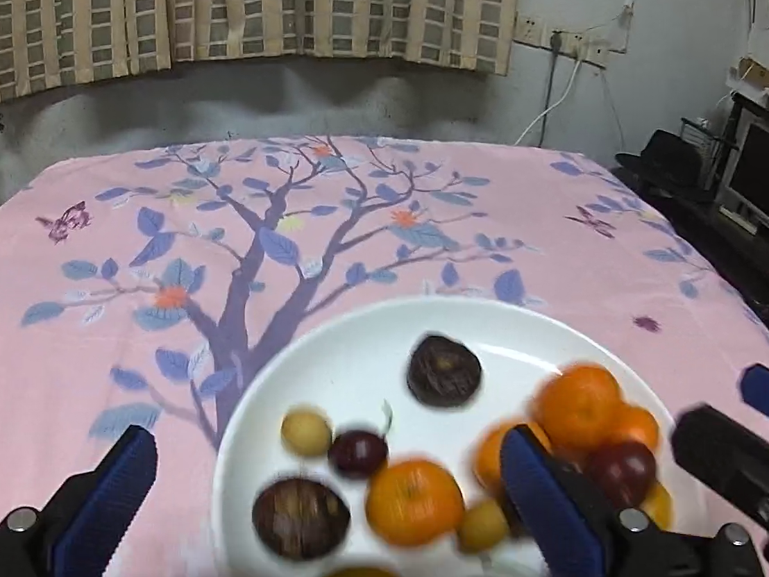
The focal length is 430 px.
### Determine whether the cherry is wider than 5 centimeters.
No.

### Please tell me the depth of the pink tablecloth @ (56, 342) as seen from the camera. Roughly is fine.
The z-distance from the camera to the pink tablecloth is 26 centimeters.

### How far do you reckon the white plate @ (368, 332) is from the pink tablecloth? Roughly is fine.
A string stretched from the white plate to the pink tablecloth would measure 22 centimeters.

